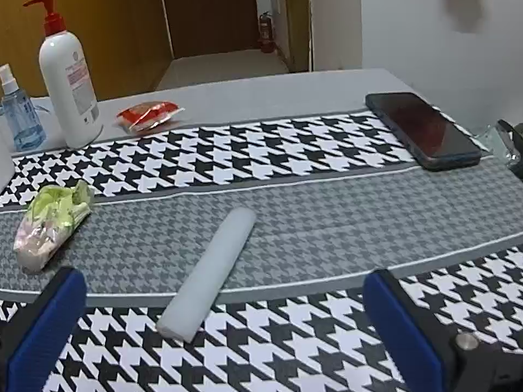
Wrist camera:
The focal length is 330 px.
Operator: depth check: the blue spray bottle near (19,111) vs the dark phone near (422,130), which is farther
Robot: The blue spray bottle.
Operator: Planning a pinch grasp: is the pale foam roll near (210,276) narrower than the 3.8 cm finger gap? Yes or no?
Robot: Yes.
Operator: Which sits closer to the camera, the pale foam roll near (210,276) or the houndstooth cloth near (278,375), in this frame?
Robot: The houndstooth cloth.
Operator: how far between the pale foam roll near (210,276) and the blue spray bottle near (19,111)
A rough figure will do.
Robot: 38 cm.
